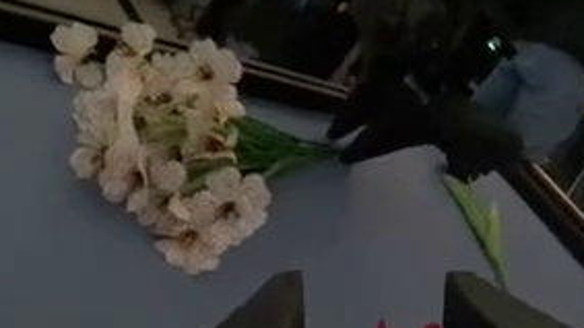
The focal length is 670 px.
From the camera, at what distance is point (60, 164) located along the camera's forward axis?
1.033 ft

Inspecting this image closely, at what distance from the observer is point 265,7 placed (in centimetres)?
259.3

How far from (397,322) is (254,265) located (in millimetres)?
100

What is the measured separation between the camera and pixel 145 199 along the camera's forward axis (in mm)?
319

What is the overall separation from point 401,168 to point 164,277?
326 millimetres

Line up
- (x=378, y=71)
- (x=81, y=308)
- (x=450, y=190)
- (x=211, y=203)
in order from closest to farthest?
(x=81, y=308) → (x=211, y=203) → (x=378, y=71) → (x=450, y=190)

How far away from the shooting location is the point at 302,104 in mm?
543

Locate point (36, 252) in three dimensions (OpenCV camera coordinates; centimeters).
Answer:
(-10.0, 3.5, 26.5)

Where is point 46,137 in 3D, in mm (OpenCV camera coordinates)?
(-117, -13, 324)

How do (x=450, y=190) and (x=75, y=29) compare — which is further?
(x=450, y=190)

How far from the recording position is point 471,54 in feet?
1.46

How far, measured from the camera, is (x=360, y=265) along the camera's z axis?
1.359 ft

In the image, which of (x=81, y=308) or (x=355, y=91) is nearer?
(x=81, y=308)

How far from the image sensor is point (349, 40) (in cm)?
271.5

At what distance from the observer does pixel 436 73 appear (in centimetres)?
45.0

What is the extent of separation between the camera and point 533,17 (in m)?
0.43

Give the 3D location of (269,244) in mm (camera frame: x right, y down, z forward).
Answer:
(-12, 45, 370)

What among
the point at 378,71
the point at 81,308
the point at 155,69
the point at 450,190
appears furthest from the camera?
the point at 450,190

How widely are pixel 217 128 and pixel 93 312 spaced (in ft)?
0.42

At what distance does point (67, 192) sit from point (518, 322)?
25.5 centimetres

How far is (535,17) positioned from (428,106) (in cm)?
8.9

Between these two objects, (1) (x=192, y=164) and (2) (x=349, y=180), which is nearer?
(1) (x=192, y=164)

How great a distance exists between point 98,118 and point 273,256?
117 millimetres
